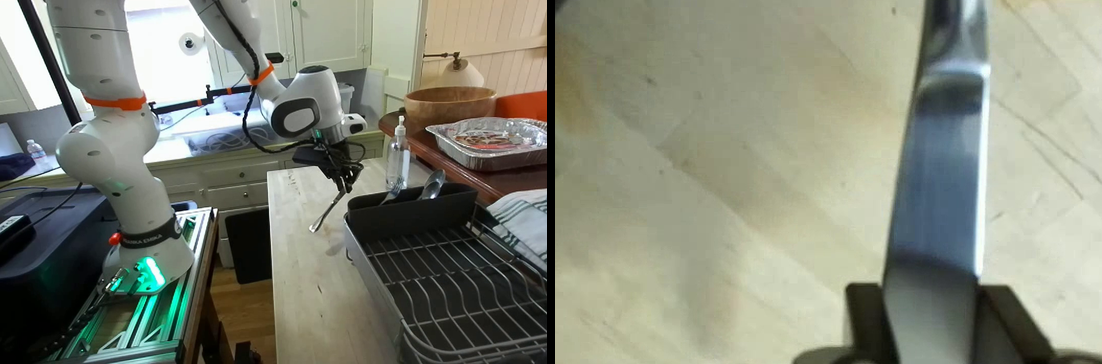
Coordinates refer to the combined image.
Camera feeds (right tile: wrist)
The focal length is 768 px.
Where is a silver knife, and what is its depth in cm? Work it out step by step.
Pixel: (945, 178)
Opposite edges: (901, 160), (987, 167)
Size in pixels = √((987 - 901)² + (167 - 160)²) = 86 px
Real size ≈ 1.7 cm
Depth = focal length · real size / size in pixels = 768 · 1.7 / 86 = 15.2 cm
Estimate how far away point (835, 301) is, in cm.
30.0
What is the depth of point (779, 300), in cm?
30.1
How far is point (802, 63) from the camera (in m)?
0.247
